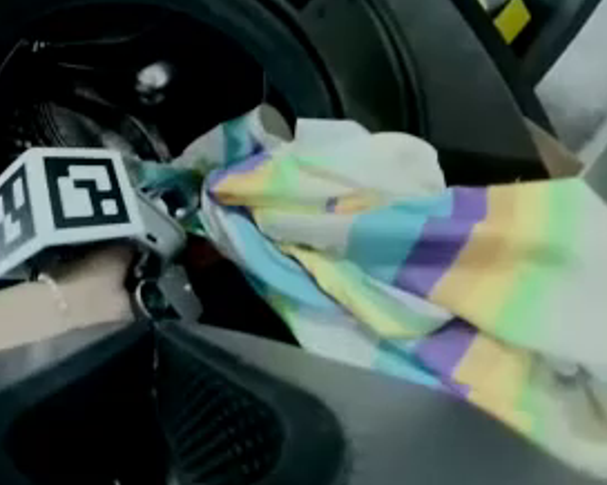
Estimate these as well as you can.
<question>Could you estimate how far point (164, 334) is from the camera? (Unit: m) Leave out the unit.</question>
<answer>0.102</answer>
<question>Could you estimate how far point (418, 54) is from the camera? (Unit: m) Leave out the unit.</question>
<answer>0.247</answer>
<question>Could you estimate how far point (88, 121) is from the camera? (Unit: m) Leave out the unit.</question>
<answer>0.547</answer>
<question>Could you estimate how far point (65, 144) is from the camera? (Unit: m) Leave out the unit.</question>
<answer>0.557</answer>
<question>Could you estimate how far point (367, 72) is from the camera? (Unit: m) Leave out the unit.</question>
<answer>0.243</answer>
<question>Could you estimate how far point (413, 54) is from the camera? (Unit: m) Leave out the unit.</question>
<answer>0.246</answer>
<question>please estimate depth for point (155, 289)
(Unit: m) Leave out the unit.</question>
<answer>0.222</answer>
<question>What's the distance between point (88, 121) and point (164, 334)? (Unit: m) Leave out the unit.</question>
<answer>0.643</answer>
